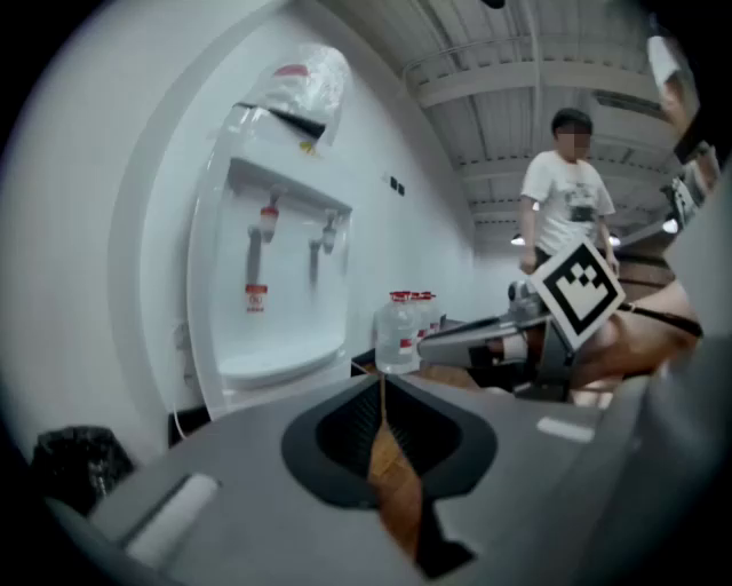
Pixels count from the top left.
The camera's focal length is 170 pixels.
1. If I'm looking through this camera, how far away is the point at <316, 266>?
331 millimetres
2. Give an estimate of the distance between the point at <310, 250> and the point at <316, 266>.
34 millimetres
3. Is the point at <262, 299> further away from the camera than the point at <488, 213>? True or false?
False
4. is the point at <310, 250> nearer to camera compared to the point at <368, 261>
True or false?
True
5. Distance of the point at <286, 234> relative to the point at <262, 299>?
117 millimetres
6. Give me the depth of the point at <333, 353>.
344 millimetres
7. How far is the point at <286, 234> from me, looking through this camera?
272 millimetres
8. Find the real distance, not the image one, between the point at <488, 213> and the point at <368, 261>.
4370 millimetres
